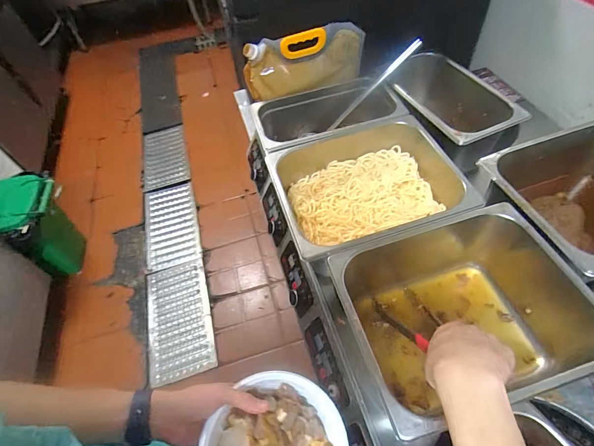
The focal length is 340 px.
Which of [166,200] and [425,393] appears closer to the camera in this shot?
[425,393]

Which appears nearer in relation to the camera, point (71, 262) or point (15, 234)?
point (15, 234)

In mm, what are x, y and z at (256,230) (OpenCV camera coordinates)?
(-219, 42, 1882)

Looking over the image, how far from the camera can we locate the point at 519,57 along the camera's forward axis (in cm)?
97.1

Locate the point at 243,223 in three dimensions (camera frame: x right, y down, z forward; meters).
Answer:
(-0.301, 0.001, 1.937)

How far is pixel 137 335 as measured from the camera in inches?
63.02

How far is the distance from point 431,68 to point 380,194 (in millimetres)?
437

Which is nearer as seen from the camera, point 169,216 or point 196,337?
point 196,337

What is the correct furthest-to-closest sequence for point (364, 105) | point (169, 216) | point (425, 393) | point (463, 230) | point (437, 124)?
point (169, 216) → point (364, 105) → point (437, 124) → point (463, 230) → point (425, 393)

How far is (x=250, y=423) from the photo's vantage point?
1.419 feet

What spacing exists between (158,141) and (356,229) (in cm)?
241.2

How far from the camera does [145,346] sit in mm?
1567

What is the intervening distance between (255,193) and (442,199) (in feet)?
4.857

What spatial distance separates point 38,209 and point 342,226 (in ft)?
4.850

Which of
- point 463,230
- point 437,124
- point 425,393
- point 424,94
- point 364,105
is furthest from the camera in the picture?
point 424,94

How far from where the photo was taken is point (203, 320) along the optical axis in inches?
64.18

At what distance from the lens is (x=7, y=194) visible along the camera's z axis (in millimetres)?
1547

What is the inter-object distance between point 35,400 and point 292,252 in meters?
0.495

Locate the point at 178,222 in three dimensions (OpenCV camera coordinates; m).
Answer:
(-0.715, -0.001, 2.080)

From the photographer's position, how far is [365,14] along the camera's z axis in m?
0.919

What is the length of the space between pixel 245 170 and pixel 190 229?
1.688 feet

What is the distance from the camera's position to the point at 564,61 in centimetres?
86.5

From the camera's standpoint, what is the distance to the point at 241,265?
177.0 centimetres
